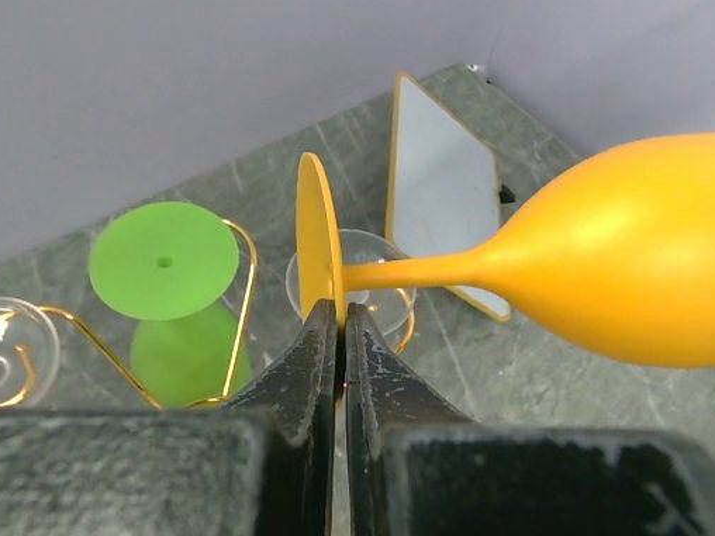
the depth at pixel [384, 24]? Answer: 774 mm from the camera.
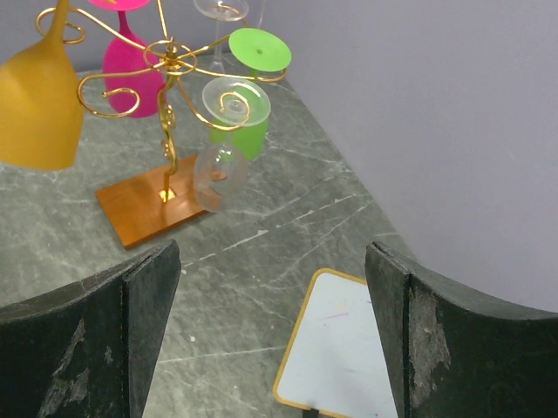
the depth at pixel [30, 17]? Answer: 639 mm from the camera.
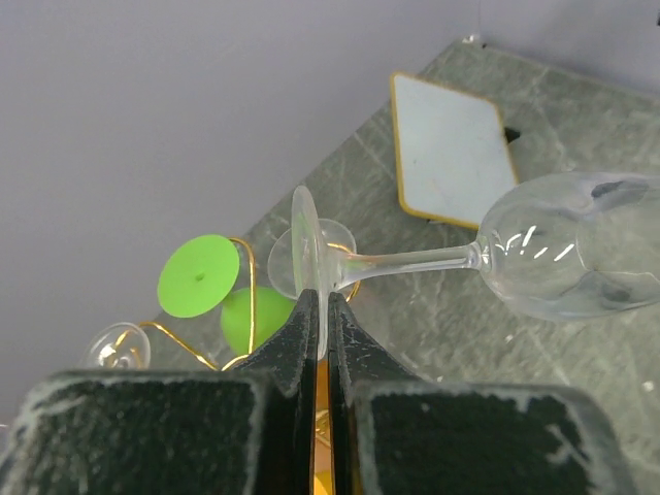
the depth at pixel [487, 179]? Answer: 616 mm from the camera.
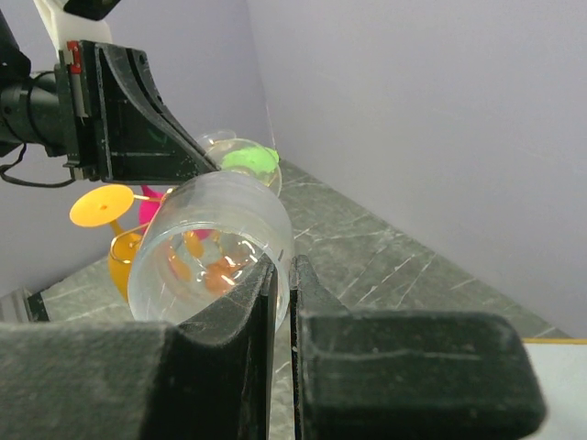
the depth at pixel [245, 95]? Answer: 946 mm from the camera.
